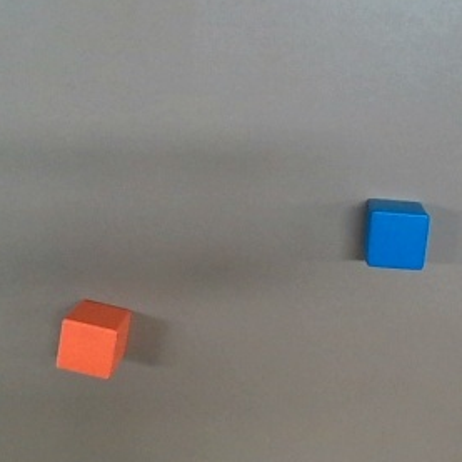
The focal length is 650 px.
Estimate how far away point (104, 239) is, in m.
0.596
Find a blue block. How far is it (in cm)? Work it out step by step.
Position in the image: (399, 225)
Edges: (395, 267), (399, 200)
Span in the image = √((399 - 395)² + (267 - 200)²) = 67 px
Actual span ≈ 5.8 cm
Depth = focal length × actual span / span in the image = 650 × 5.8 / 67 = 56.3 cm
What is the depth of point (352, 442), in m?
0.654
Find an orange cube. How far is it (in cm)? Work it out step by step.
Position in the image: (94, 334)
Edges: (85, 372), (102, 304)
Span in the image = √((102 - 85)² + (372 - 304)²) = 70 px
Actual span ≈ 6.3 cm
Depth = focal length × actual span / span in the image = 650 × 6.3 / 70 = 58.5 cm
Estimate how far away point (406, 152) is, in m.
0.572
